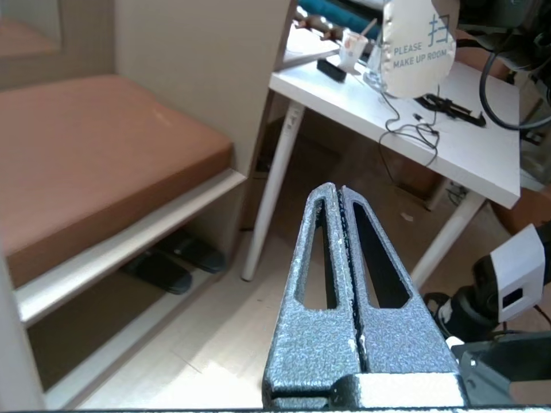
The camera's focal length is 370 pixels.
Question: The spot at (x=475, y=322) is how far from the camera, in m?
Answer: 0.627 meters

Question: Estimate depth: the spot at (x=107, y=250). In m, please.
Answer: 0.756 meters

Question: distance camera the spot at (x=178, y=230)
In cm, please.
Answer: 131.2 centimeters

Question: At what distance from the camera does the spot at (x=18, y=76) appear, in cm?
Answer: 94.3 centimeters

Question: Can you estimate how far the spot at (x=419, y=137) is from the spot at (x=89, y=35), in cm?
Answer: 90.4 centimeters

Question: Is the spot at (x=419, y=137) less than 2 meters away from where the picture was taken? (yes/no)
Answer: yes

